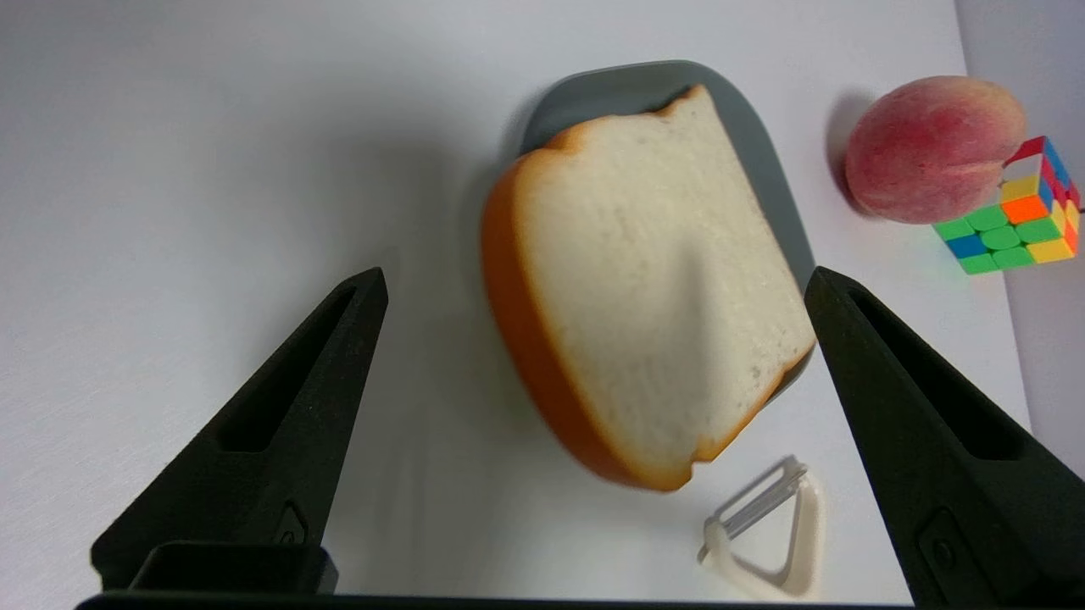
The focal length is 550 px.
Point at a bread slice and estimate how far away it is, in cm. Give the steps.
Position in the image: (646, 299)
Edges: (566, 130), (716, 456)
Size in pixels = sqrt((716 - 566)**2 + (456 - 130)**2) = 359 px
True size ~ 11.1 cm
Depth = focal length * true size / size in pixels = 550 * 11.1 / 359 = 17.0 cm
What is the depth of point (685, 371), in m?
0.172
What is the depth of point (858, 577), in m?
0.278
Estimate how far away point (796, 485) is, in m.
0.260
